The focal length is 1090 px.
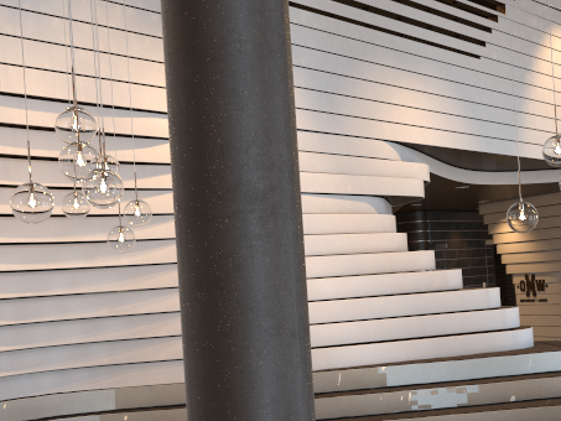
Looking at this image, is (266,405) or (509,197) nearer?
(266,405)

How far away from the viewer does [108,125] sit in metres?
7.63

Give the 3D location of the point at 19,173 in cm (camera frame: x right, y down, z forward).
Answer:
(-167, -23, 724)

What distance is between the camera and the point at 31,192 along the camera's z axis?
14.6ft

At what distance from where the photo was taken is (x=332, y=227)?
9293mm

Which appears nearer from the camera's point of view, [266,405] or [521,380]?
[266,405]

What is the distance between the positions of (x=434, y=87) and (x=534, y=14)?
2.94 metres

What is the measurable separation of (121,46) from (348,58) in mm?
2813

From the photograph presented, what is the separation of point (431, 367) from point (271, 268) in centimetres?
554

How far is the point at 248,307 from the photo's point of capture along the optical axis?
3.07 meters

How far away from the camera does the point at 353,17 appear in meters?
10.1

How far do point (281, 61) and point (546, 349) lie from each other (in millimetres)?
6122

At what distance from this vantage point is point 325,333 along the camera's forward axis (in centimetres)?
854

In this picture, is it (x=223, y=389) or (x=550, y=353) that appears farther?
(x=550, y=353)

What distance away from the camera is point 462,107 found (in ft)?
38.2

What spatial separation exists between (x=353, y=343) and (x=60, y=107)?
3049 millimetres

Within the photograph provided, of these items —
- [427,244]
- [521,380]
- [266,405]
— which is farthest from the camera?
[427,244]

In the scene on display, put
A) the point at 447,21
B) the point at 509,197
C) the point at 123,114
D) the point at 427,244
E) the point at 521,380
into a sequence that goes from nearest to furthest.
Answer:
the point at 123,114 → the point at 521,380 → the point at 447,21 → the point at 509,197 → the point at 427,244

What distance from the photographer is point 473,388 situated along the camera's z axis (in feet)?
27.0

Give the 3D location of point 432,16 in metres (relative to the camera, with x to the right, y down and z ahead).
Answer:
(1.58, -2.00, 11.29)

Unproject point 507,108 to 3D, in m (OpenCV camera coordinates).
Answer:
(2.62, -1.18, 12.52)

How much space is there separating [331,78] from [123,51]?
2.50m

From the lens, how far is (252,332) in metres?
3.07
